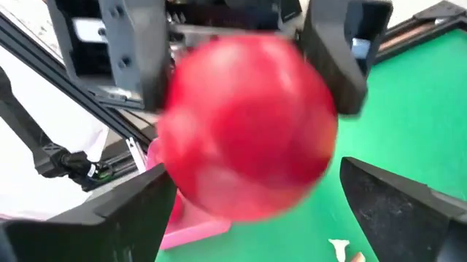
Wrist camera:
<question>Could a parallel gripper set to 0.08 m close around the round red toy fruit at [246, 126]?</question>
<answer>Yes.</answer>
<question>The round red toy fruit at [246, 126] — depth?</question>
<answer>The z-distance from the camera to the round red toy fruit at [246, 126] is 0.071 m.</answer>
